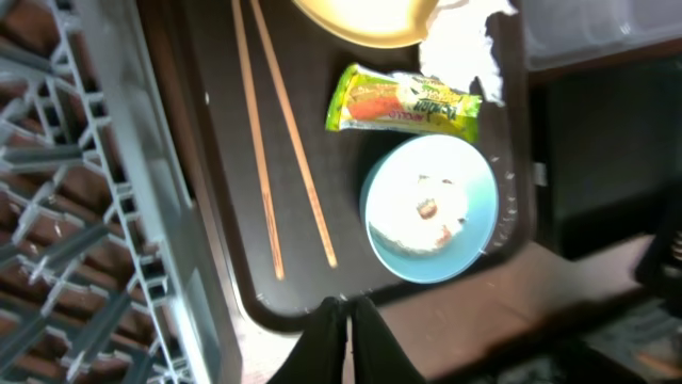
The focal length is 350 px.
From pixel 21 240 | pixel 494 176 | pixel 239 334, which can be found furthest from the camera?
pixel 494 176

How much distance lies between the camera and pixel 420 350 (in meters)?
0.348

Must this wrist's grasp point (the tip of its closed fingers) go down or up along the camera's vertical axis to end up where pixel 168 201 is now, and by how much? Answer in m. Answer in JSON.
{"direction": "up", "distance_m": 0.029}

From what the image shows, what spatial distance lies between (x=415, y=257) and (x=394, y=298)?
49 millimetres

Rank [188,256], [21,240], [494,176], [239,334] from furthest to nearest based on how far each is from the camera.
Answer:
[494,176] → [239,334] → [21,240] → [188,256]

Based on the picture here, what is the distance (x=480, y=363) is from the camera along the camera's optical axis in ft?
1.230

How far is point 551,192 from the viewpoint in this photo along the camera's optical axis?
13.45 inches

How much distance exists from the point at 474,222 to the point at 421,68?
5.52 inches

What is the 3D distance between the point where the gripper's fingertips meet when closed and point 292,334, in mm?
227

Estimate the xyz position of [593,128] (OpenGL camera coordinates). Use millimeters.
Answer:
(255, 66, -350)

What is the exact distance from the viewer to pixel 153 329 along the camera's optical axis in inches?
10.28

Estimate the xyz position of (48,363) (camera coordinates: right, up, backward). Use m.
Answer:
(-0.201, -0.116, -0.234)

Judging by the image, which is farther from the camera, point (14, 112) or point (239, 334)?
point (239, 334)

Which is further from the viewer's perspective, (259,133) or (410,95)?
(410,95)

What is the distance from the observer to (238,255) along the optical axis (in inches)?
10.97

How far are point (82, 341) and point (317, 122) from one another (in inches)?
8.88

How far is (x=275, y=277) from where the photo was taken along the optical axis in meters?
0.291

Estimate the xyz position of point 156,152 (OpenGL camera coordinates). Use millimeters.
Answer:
(-105, 23, -194)

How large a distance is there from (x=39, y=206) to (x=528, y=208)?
0.414m

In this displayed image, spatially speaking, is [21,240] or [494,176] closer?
[21,240]

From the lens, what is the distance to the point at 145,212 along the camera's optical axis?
0.551 ft

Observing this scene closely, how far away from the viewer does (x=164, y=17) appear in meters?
0.241

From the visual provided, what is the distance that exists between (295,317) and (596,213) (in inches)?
13.00

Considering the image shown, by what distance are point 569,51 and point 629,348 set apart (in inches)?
13.68

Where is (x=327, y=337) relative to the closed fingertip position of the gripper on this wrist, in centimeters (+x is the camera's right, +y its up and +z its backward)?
(-0.2, 0.4, 2.3)

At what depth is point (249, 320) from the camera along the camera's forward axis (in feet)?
0.943

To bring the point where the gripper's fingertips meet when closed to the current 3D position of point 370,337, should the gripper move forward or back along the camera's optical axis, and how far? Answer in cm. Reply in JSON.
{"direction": "back", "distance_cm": 2.5}
